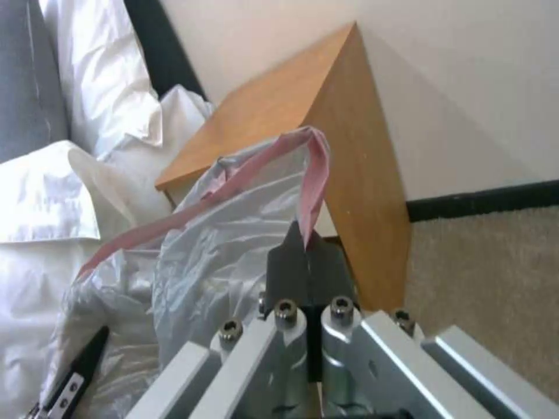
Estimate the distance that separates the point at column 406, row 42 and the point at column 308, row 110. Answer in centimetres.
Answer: 31.6 cm
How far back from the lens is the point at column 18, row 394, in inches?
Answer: 17.4 in
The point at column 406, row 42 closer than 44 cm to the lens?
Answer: No
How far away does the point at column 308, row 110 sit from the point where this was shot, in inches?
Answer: 15.9 in
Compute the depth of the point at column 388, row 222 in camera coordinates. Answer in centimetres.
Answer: 63.9 cm
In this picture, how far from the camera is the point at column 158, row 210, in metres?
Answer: 0.665 m
